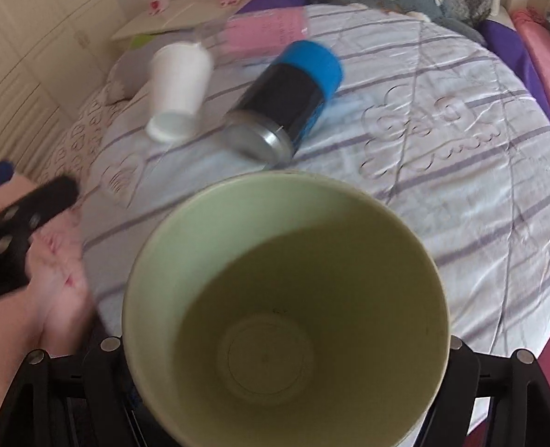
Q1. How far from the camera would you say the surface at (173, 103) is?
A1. About 23.5 cm from the camera.

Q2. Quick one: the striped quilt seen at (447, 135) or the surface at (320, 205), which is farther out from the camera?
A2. The striped quilt seen at (447, 135) is deeper.

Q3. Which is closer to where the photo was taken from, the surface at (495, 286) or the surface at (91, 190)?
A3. The surface at (495, 286) is in front.

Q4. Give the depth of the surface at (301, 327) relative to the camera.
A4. I'd estimate 13.4 cm.

